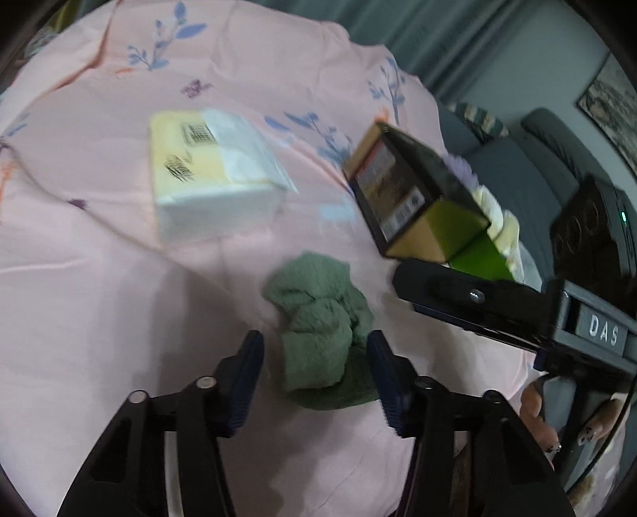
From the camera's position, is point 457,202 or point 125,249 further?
point 457,202

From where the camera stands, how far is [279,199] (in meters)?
0.171

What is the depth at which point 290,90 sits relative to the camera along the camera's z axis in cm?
41.3

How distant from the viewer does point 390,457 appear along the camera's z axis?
124 millimetres

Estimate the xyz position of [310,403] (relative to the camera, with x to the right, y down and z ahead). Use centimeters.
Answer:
(-0.3, 7.1, 11.8)

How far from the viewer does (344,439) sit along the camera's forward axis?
122 mm

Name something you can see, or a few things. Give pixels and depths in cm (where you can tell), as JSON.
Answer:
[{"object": "green cloth", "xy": [325, 334], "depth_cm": 12.2}, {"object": "pink flowered sheet", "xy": [100, 298]}]

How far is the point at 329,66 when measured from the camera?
43.3 centimetres

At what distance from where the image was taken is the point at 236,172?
13.9cm

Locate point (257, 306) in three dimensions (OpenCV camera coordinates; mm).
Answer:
(-38, 22, 154)

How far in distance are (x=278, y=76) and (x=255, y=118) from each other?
9.98 inches

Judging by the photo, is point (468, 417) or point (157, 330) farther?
point (157, 330)

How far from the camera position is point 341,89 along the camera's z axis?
1.542 feet

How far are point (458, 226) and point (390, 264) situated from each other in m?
0.085

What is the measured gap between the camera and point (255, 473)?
92mm

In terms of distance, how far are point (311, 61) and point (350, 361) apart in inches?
23.84

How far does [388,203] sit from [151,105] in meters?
0.331

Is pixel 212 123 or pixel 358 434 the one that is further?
pixel 212 123
